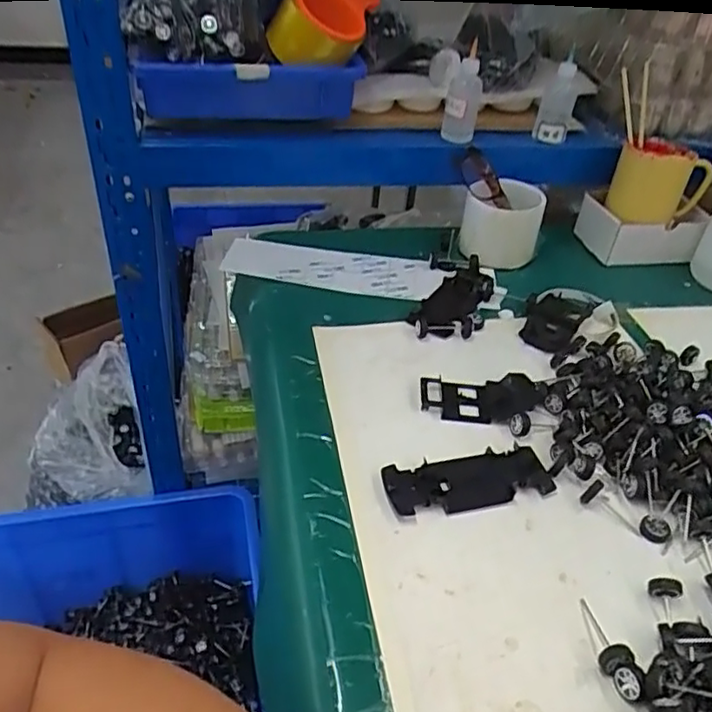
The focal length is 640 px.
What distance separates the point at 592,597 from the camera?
0.410m

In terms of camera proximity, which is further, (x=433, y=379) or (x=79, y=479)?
(x=79, y=479)

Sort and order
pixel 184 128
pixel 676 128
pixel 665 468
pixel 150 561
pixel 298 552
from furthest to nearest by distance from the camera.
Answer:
pixel 150 561
pixel 676 128
pixel 184 128
pixel 665 468
pixel 298 552

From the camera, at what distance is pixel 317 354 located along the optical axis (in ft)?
1.927

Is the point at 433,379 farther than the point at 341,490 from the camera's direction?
Yes

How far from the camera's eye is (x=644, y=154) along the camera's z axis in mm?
713

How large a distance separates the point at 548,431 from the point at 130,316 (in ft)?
1.750

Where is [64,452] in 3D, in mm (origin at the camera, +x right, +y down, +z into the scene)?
(-508, 169, 1111)

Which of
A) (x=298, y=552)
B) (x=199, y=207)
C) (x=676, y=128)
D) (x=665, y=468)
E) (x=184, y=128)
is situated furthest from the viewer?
(x=199, y=207)

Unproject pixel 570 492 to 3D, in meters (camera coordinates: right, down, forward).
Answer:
(0.159, 0.102, 0.474)

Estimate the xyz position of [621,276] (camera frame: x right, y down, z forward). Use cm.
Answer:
(31.3, -9.4, 75.2)

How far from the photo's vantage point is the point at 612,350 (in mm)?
603

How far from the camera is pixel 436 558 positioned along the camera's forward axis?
0.421m

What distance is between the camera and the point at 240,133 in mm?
690

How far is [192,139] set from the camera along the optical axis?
69.7cm

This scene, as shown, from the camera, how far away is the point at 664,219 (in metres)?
0.758

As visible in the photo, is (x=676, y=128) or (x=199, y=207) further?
(x=199, y=207)

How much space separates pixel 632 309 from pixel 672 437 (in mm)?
219

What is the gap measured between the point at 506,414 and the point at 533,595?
0.518 ft

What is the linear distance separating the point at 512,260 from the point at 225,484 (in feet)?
1.885

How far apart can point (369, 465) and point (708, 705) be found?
0.247 meters

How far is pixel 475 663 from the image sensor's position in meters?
0.372

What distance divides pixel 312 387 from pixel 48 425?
2.531ft
